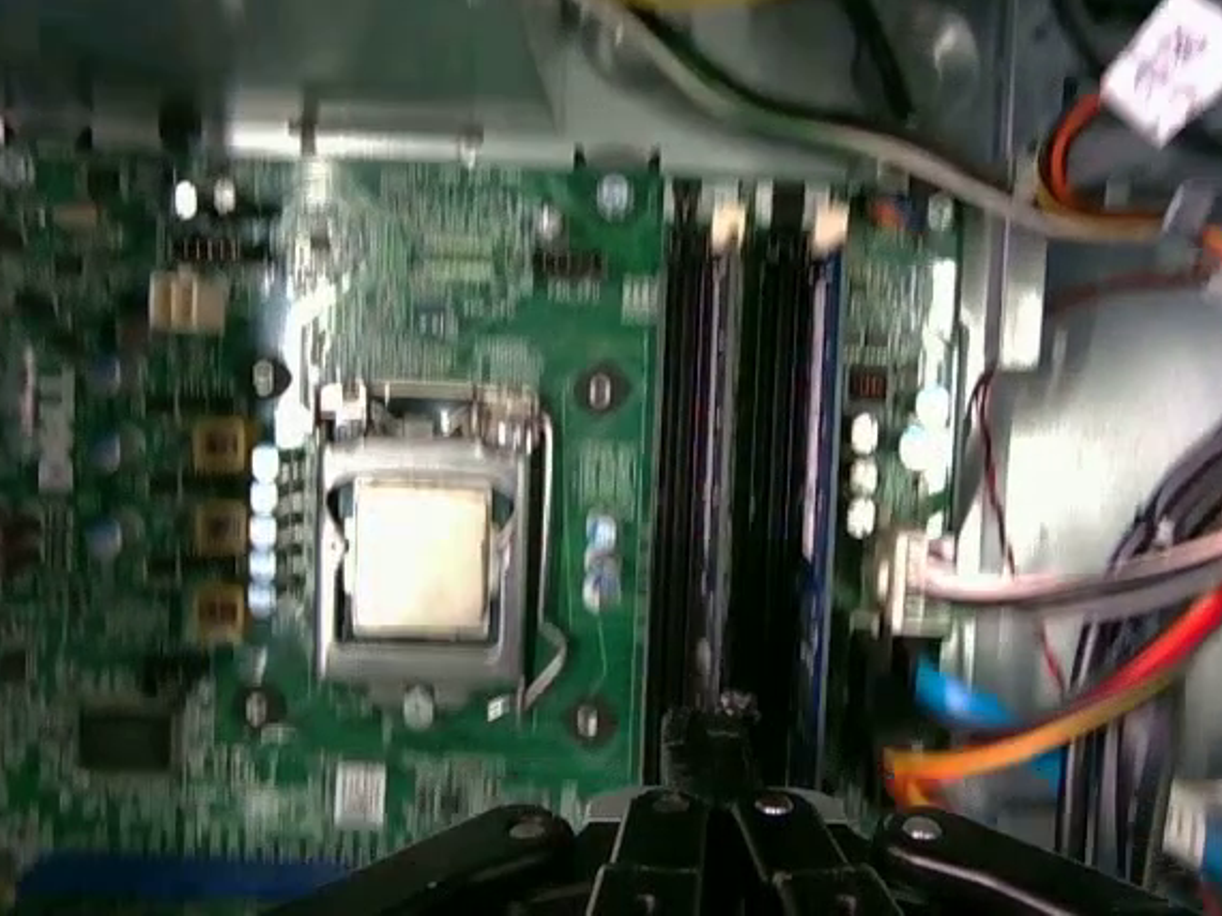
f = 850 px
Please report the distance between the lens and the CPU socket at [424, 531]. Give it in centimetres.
I'd estimate 19 centimetres.
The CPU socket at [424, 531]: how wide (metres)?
Around 0.05 metres, I'd say.
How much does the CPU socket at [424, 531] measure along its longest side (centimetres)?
Around 7 centimetres long.
